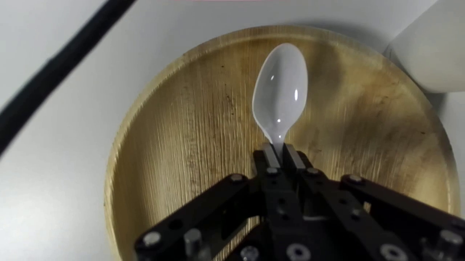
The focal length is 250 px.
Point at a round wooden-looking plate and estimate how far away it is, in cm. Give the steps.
Position in the image: (367, 132)
Endpoints: (110, 155), (432, 110)
Apparent size = √((432 − 110)² + (155 − 110)²) = 325 px
True size ≈ 24.2 cm
Distance from the camera = focal length × true size / apparent size = 250 × 24.2 / 325 = 18.6 cm
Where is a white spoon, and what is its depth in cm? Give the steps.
Position in the image: (281, 84)
Endpoints: (263, 133), (298, 49)
Apparent size = √((298 − 263)² + (133 − 49)²) = 91 px
True size ≈ 6.0 cm
Distance from the camera = focal length × true size / apparent size = 250 × 6.0 / 91 = 16.5 cm
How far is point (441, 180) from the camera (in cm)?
19.2
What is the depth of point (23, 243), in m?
0.217
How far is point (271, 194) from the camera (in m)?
0.100
